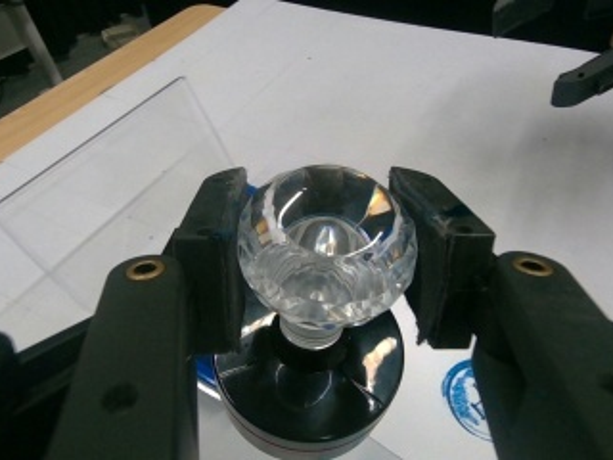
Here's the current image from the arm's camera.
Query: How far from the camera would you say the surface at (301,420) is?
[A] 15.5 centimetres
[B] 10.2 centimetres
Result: [B]
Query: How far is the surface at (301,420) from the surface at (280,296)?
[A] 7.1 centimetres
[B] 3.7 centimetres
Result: [B]
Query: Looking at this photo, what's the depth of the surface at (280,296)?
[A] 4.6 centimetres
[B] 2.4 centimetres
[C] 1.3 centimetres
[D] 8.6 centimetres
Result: [D]
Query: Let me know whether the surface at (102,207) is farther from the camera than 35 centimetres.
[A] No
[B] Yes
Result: [A]
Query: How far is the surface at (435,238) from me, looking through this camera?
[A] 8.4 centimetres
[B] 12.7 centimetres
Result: [A]
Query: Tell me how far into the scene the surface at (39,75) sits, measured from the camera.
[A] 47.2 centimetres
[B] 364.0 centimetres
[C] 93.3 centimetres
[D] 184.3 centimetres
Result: [D]
